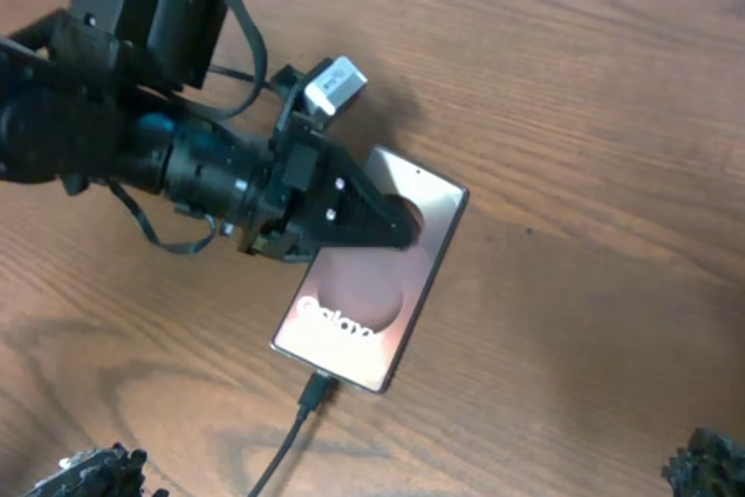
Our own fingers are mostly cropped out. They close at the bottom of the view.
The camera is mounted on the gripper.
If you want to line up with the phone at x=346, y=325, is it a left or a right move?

left

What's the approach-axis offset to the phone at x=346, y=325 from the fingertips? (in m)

0.245

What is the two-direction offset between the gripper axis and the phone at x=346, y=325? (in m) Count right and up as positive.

[-0.034, -0.095]

